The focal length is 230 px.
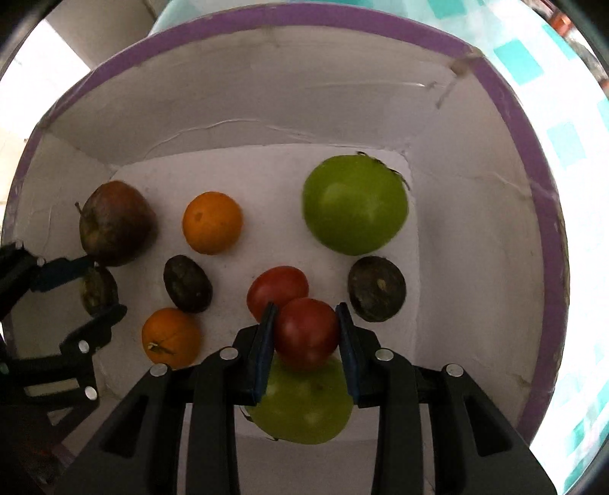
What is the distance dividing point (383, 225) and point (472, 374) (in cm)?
9.8

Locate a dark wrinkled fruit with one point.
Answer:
(98, 291)

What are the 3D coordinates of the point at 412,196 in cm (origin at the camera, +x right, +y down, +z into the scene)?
(8.3, -4.5, 16.6)

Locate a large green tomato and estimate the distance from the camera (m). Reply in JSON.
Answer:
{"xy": [353, 205], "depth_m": 0.112}

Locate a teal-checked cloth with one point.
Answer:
(571, 144)

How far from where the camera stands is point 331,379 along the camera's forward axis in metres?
0.107

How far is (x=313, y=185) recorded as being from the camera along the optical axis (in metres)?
0.123

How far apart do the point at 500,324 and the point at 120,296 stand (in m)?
0.275

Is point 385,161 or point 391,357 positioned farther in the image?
point 385,161

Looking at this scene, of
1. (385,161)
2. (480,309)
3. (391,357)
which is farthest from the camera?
(385,161)

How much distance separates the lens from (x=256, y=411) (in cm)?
10.1

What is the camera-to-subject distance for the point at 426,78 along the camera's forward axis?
8.7cm

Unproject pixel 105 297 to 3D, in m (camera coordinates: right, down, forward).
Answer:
(-0.129, 0.028, 0.109)

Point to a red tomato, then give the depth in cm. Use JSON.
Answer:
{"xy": [306, 333], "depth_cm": 9.6}

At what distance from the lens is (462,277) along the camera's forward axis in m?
0.113

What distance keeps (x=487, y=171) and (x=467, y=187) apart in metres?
0.019

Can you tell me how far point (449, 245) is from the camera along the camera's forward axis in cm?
12.6

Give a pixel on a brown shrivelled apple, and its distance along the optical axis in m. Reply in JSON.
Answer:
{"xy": [113, 223], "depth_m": 0.115}

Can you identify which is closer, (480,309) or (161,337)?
(480,309)

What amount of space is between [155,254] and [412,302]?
0.204 metres

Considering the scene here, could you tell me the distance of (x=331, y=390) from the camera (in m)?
0.103

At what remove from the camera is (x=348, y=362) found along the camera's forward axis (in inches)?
3.17
